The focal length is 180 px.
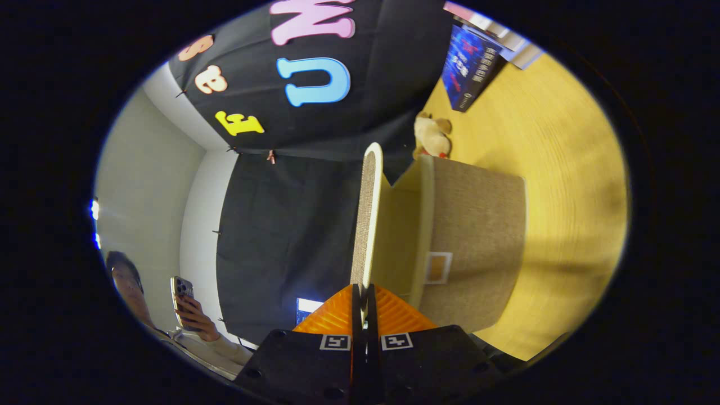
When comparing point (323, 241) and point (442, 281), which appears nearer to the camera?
point (442, 281)

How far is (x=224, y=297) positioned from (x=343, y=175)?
144.4 centimetres

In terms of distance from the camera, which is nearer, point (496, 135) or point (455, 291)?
point (455, 291)

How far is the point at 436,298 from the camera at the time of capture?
0.164 metres

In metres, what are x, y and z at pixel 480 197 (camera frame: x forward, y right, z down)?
(0.180, 0.130, -0.016)

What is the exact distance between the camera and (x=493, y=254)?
0.176 metres

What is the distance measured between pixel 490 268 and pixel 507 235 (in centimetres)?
5.1

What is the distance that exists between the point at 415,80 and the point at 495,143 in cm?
52.6

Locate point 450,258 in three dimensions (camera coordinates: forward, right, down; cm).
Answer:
(16.9, 8.6, 5.7)

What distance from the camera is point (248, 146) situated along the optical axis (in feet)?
3.980

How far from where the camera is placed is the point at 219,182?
4.025 ft

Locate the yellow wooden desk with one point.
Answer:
(567, 185)

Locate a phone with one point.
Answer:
(180, 289)

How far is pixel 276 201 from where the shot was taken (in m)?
1.163

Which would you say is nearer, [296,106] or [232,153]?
[296,106]

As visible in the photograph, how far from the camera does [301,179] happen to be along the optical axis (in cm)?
119.7

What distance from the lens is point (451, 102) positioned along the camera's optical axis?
0.350 metres

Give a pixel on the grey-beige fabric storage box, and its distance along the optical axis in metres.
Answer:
(478, 242), 0.174 metres

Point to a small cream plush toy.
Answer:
(430, 135)

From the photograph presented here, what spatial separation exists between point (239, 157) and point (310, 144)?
741mm

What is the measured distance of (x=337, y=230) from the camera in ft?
3.608
